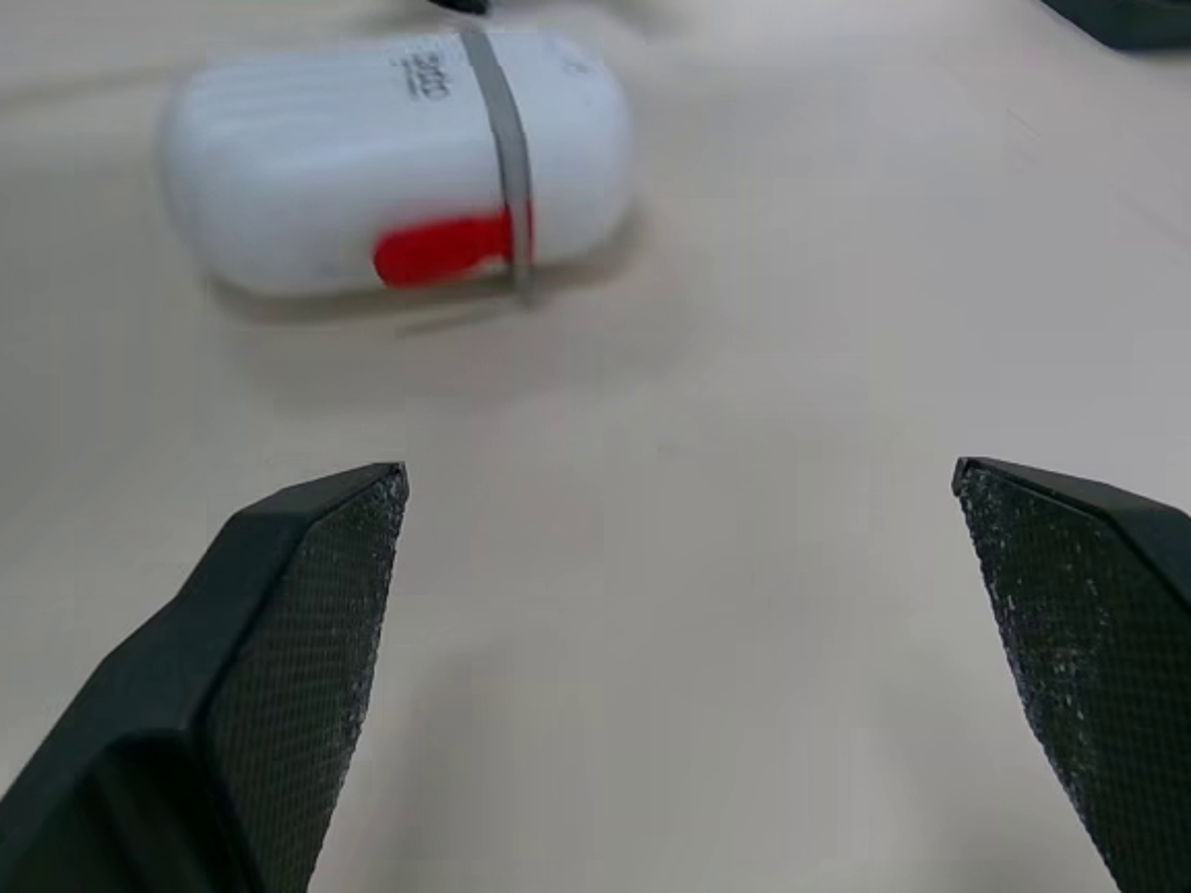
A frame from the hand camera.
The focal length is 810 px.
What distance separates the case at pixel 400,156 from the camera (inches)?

Close to 6.7 inches.

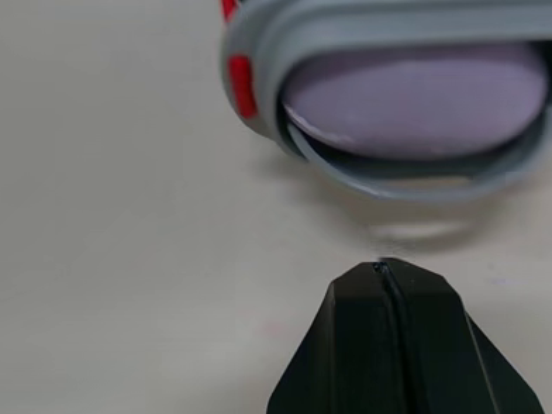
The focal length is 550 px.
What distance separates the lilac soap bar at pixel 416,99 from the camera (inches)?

Close to 3.8 inches.

